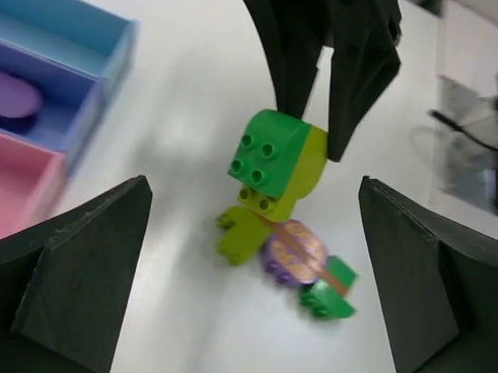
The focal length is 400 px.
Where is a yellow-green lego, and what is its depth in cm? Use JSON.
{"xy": [244, 235], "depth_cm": 37.5}
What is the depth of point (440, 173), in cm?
54.0
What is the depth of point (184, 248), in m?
0.379
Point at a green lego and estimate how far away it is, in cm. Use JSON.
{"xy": [274, 137], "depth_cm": 23.1}
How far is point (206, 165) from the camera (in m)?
0.424
